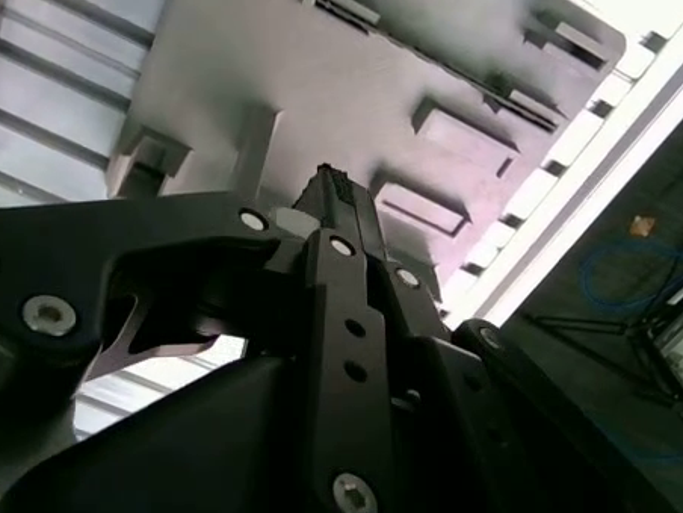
est. distance the point at (428, 245) to the point at (546, 68) (millimetres):
119
depth reading for the point at (373, 117) (millimetres):
326
the point at (86, 286)–the point at (661, 323) distance (millimetres):
1447
farther object (the point at (661, 323) | the point at (428, 245)):
point at (661, 323)
camera depth of the point at (86, 286) (millimetres):
80
